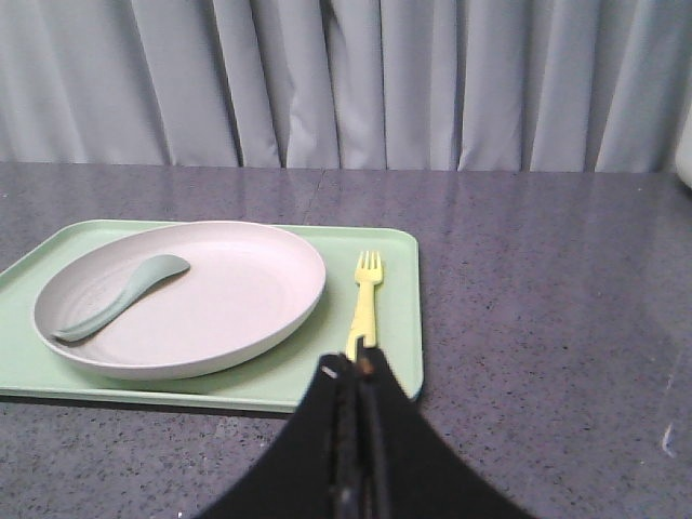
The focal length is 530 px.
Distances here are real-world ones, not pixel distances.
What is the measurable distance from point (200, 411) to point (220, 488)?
0.064 meters

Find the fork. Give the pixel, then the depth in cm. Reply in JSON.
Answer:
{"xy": [367, 300], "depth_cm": 44.9}

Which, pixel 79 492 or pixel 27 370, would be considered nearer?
pixel 79 492

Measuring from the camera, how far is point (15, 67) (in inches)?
30.54

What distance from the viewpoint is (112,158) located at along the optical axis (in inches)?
32.60

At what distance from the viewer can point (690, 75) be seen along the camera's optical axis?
0.683 m

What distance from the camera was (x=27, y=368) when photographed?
38.6 cm

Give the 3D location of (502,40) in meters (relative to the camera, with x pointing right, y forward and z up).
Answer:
(0.204, 0.685, 0.263)

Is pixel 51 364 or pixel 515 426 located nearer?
pixel 515 426

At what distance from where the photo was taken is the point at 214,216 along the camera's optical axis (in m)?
0.638

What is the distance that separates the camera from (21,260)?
20.29 inches

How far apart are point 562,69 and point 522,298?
1.245 feet

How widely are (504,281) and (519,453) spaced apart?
0.201 meters

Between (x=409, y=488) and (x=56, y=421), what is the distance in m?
0.346

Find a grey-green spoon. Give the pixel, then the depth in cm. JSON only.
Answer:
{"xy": [155, 273], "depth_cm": 47.7}

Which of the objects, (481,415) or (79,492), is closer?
(79,492)

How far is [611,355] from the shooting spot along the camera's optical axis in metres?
0.390

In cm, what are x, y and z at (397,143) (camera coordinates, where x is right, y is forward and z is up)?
(7.9, 76.9, 15.0)

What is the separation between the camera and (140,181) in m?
0.756
